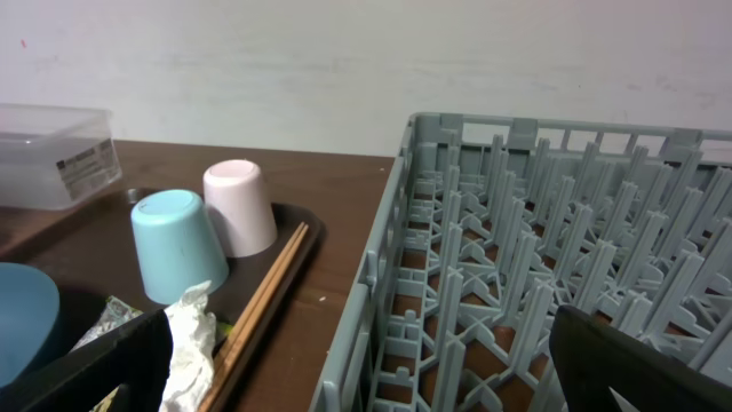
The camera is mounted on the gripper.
Camera distance of point (34,212)? Report lengths in mm. Answer in a sentence.

It's about 468 mm away.

What's the length of the vector from point (572,164) to point (381,215)? Report lengths in mm. Tell me briefly.

approx 315 mm

what depth is point (381,215) at
Report lengths in mm. Answer in a sentence.

Its depth is about 245 mm.

what is distance of point (700,172) to the camera
Report lengths in mm. Answer in a sentence.

I'd estimate 415 mm.

Point (388,362) vs point (572,164): is the first one farther from the camera? Yes or no?

No

What is the depth value of point (127,201)? Report lengths in mm. Tell me briefly.

Depth: 480 mm.

